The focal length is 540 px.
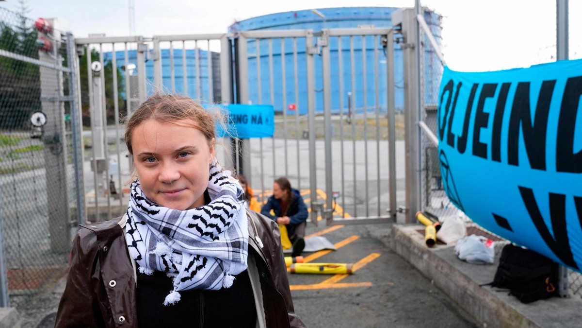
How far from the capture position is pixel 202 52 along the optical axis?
7168 mm

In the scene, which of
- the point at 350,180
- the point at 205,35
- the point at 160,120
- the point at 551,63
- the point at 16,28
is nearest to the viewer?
the point at 160,120

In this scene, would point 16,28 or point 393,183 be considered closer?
point 16,28

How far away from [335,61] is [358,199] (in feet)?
14.0

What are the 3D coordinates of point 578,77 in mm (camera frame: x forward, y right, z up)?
(2986, 1595, 476)

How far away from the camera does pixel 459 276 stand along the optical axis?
4.66 meters

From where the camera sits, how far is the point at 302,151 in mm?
21578

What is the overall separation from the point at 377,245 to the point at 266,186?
679cm

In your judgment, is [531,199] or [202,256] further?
[531,199]

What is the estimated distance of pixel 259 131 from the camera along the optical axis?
23.1 feet

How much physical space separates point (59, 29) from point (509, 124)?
5.07 m

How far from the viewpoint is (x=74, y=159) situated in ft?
21.1

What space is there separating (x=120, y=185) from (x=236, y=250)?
18.8 feet

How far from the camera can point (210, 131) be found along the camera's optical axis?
1833 millimetres

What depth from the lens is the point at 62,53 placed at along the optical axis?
21.0ft

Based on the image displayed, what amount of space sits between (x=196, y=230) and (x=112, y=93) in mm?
6325

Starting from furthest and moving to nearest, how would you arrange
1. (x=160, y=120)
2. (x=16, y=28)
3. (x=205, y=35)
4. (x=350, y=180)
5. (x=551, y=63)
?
1. (x=350, y=180)
2. (x=205, y=35)
3. (x=16, y=28)
4. (x=551, y=63)
5. (x=160, y=120)

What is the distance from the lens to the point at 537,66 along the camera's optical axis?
3363 millimetres

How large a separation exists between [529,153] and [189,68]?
16.5 ft

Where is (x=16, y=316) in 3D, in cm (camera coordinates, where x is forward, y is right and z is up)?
(388, -198, -110)

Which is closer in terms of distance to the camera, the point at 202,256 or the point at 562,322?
the point at 202,256

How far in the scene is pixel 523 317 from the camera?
143 inches

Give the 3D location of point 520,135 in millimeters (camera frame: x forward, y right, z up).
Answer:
(3477, 1481, 185)
